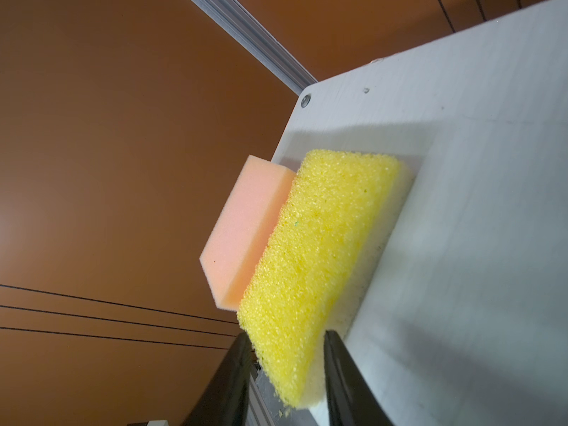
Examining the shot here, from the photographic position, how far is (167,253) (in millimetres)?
556

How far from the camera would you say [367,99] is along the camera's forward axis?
0.538ft

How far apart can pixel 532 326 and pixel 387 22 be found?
1.479 feet

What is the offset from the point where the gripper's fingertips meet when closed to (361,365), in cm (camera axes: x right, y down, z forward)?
(3.5, 1.5, 1.1)

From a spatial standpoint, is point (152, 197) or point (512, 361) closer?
point (512, 361)

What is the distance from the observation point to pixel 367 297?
11.5 centimetres

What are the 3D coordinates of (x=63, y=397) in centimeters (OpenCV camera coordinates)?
(-46.5, 36.4, 51.9)

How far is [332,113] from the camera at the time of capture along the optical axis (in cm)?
19.2

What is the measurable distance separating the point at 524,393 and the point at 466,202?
59 mm

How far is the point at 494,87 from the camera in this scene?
0.337 ft

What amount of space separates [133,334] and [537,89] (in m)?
0.71

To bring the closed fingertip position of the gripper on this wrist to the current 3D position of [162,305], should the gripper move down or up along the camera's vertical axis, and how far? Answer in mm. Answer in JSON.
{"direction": "down", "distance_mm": 158}

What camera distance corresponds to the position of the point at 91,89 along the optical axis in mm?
431

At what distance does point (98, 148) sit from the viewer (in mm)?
455

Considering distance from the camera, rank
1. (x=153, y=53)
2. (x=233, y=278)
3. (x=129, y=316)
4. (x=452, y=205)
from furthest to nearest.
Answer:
(x=129, y=316) → (x=153, y=53) → (x=233, y=278) → (x=452, y=205)

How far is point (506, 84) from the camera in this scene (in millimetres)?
99

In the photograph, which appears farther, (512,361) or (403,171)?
(403,171)

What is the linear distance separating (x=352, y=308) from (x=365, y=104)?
0.13m

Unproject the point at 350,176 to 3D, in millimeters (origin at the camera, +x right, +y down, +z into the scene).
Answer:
(35, -18, 123)

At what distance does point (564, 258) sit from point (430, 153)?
0.200 ft

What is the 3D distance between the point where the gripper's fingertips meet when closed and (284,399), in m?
0.04

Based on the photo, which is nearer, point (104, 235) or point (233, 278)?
point (233, 278)

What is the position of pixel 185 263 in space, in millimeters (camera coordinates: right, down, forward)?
(-237, 114, 581)

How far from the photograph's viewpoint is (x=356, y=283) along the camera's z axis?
113 mm

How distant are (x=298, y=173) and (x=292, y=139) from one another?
7.7 cm

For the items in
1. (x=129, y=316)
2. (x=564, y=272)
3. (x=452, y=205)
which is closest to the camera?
(x=564, y=272)

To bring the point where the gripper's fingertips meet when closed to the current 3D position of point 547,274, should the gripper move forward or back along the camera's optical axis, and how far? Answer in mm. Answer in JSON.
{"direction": "back", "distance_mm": 23}
